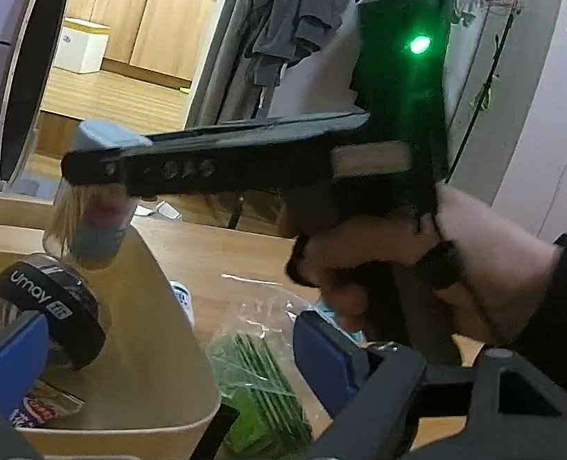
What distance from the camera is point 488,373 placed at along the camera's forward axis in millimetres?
90

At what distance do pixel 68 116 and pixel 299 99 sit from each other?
100.4 centimetres

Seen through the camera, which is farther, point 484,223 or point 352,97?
point 352,97

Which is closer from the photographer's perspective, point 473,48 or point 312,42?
point 312,42

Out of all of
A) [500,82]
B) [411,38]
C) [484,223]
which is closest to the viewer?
[411,38]

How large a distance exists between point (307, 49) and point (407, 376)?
6.113ft

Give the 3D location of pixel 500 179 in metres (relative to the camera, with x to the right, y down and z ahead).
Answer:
(0.952, -0.200, 2.124)

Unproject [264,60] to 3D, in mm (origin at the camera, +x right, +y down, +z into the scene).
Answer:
(-56, -610, 1821)

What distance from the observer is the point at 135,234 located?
32.9 cm

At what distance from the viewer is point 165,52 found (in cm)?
337.3

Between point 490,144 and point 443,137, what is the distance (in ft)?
7.245

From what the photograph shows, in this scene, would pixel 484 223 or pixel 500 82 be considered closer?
pixel 484 223

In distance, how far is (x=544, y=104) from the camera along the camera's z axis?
2025 mm

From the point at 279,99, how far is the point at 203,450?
80.58 inches

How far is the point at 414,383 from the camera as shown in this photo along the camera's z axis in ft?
0.306

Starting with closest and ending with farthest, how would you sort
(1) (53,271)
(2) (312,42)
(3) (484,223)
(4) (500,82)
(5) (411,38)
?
(5) (411,38)
(3) (484,223)
(1) (53,271)
(2) (312,42)
(4) (500,82)

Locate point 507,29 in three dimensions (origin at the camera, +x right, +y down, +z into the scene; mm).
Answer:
(1072, -878, 2122)

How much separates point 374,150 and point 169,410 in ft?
0.510

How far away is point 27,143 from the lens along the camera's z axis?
5.041 ft

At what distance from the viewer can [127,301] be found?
0.320 metres

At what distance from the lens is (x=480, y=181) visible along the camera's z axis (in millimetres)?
2234

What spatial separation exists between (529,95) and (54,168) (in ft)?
6.584

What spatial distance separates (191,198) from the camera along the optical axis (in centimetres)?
213.6
